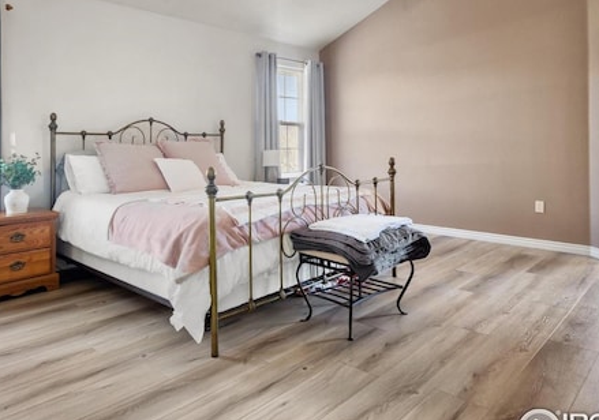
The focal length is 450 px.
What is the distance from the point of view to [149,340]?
8.08 ft

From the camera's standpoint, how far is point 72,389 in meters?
1.93

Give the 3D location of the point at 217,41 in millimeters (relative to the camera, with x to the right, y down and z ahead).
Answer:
(-913, -1871, 4824)

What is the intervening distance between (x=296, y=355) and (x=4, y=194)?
2.57m

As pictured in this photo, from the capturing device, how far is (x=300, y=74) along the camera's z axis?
237 inches

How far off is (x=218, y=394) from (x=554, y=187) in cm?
402

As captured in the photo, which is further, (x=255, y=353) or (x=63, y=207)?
(x=63, y=207)

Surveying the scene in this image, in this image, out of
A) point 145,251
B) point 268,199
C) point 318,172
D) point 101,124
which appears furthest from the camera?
point 318,172

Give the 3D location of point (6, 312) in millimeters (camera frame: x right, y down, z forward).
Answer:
(-1908, 672, 2762)

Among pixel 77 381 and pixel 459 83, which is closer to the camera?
pixel 77 381

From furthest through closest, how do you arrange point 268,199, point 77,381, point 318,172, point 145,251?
point 318,172 → point 268,199 → point 145,251 → point 77,381

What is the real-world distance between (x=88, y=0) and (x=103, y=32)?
0.28 m

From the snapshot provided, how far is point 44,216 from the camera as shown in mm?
3084

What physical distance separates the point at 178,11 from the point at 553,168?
397 centimetres

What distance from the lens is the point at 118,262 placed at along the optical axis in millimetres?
2807

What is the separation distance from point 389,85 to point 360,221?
11.0ft

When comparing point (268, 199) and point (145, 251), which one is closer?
point (145, 251)

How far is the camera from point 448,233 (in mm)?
5384

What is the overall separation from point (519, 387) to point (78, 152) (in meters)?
3.56

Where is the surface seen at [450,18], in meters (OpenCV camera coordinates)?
(1.65, -2.13, 5.09)

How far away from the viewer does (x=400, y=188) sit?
5.73 metres

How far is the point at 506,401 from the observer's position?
2.01 metres

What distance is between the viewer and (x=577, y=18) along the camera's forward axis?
4333 millimetres
